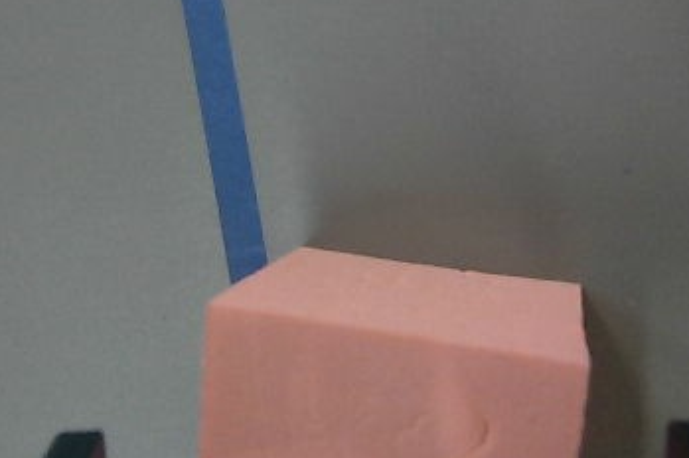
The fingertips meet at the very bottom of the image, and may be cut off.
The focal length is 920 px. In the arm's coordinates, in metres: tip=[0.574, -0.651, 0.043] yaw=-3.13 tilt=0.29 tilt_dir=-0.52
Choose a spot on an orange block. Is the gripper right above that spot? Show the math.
Orange block: at (393, 405)
Going straight down, the gripper lands at: (380, 447)
Gap right in the picture ~ 0.005 m
Gap up in the picture ~ 0.012 m
Picture right, in the arm's axes = (cos(yaw), sin(yaw)) = (cos(-3.13), sin(-3.13)) = (-1.000, -0.012)
Picture up, in the arm's axes = (-sin(yaw), cos(yaw)) = (0.012, -1.000)
Move = gap right * picture right + gap up * picture up = 0.005 * (-1.000, -0.012) + 0.012 * (0.012, -1.000) = (-0.005, -0.012) m
Target = tip + move = (0.574, -0.651) + (-0.005, -0.012) = (0.569, -0.663) m
Distance to move = sqrt((-0.005)**2 + (-0.012)**2) = 0.013 m
Lined up (within 0.02 m)? 0.013 < 0.02, so yes
